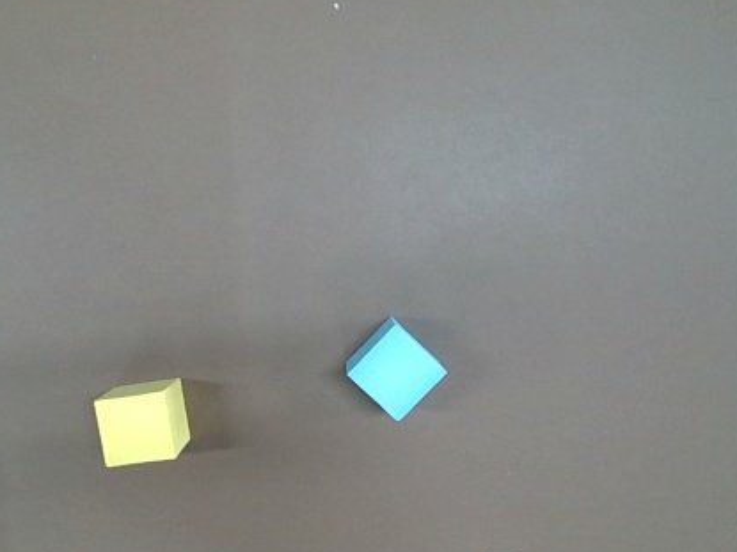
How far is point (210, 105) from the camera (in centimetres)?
61.6

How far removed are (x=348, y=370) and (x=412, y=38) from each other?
294 mm

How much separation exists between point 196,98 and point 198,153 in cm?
4.8

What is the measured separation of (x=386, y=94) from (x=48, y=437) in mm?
448

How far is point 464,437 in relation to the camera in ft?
2.092

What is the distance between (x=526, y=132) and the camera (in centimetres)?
62.3

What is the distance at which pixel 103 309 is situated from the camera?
0.624 meters

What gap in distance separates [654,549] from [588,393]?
166mm

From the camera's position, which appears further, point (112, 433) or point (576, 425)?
point (576, 425)

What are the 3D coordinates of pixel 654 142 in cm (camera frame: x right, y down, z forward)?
(25.0, -11.6, 62.6)

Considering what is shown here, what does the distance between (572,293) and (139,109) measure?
424 mm

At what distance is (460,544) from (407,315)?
0.226 metres

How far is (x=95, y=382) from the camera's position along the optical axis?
62.7cm

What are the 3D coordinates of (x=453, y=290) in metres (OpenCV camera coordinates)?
(0.076, 0.014, 0.630)

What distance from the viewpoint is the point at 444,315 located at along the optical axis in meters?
0.631

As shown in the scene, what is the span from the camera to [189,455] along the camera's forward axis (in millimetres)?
633

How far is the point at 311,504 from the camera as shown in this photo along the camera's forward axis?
0.638m

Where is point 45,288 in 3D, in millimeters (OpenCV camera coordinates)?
(-301, 11, 622)

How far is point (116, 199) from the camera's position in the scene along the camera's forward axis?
2.030 feet

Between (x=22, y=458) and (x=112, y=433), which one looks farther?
(x=22, y=458)

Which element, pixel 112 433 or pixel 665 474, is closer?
pixel 112 433
